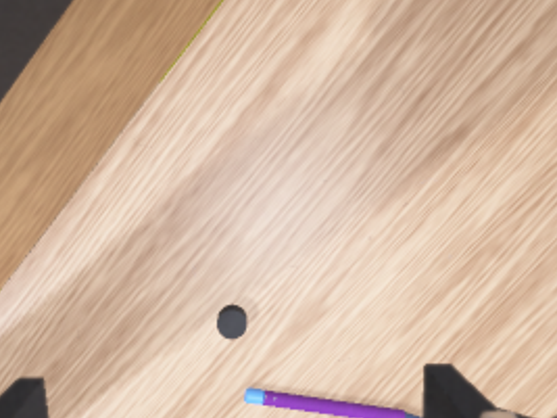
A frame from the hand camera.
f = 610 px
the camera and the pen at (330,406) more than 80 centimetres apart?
no
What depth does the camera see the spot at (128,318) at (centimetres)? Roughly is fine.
Around 35 centimetres.
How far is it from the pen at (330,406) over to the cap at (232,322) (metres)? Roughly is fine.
~0.08 metres
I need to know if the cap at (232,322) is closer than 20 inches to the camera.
yes
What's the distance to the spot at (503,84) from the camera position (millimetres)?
The spot at (503,84) sits about 342 millimetres away.
